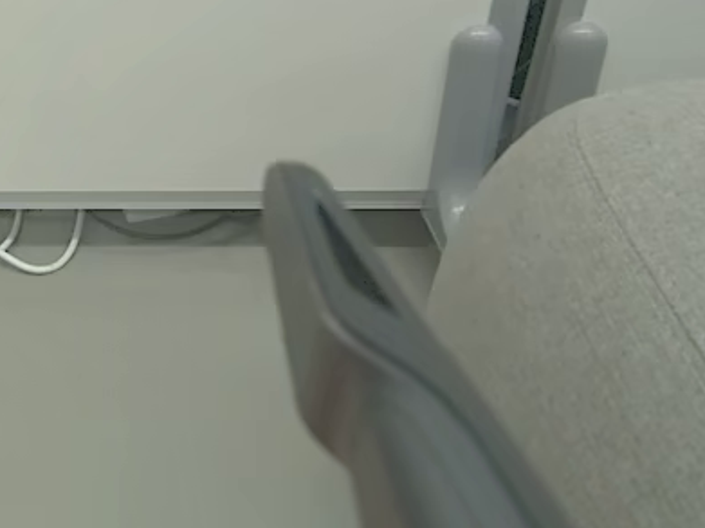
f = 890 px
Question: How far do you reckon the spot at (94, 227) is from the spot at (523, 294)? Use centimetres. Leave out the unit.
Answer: 56

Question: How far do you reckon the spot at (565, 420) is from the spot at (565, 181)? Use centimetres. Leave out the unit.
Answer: 11

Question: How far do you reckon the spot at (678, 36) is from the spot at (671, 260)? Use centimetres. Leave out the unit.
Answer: 47

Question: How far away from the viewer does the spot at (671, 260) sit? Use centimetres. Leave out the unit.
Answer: 37

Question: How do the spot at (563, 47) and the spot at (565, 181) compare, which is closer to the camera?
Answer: spot at (565, 181)

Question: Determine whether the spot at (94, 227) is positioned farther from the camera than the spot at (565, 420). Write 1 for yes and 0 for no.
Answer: 1

